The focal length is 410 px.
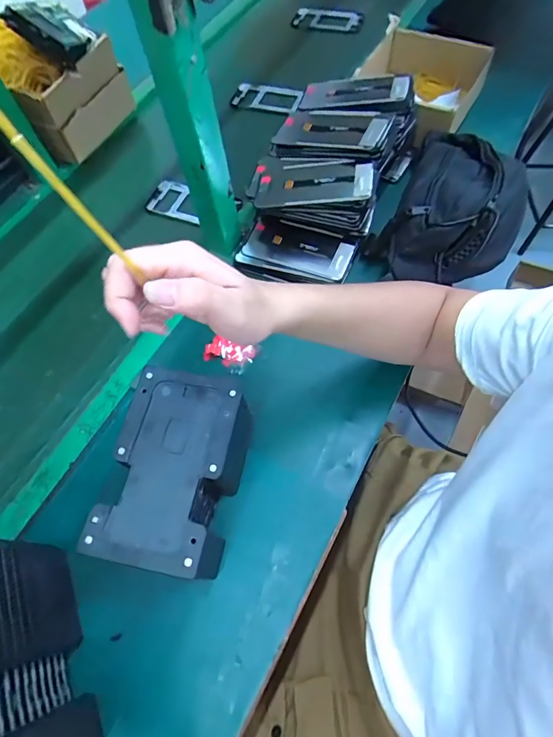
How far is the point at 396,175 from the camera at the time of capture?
0.674 metres

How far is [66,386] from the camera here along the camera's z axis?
55.8 centimetres

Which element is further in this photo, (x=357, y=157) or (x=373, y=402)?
(x=357, y=157)

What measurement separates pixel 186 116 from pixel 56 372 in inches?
14.51

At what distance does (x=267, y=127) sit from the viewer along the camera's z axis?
0.810m

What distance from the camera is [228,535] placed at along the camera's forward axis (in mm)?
442

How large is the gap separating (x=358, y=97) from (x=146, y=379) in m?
0.509

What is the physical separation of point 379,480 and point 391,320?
0.319m

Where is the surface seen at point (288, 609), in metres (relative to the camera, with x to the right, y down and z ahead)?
(0.012, 0.241, 0.410)

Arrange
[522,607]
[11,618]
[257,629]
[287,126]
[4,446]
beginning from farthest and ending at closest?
[287,126] → [4,446] → [257,629] → [11,618] → [522,607]

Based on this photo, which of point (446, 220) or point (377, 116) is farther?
point (377, 116)

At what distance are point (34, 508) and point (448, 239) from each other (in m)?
0.593

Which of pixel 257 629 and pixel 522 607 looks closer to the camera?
pixel 522 607

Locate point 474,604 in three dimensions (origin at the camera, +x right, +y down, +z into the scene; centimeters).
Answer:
(16.1, 19.2, 33.4)

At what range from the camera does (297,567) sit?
1.403ft

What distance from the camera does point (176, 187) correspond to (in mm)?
714

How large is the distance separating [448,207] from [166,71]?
37.7 centimetres

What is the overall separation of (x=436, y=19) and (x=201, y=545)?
3.351 ft

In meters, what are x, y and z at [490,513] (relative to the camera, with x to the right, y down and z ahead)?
(0.172, 0.117, 0.329)

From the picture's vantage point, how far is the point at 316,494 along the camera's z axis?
0.463 meters

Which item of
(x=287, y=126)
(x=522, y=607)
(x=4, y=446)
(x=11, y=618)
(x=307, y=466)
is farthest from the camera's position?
(x=287, y=126)

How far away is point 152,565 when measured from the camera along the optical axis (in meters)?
0.355

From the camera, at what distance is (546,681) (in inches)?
9.16
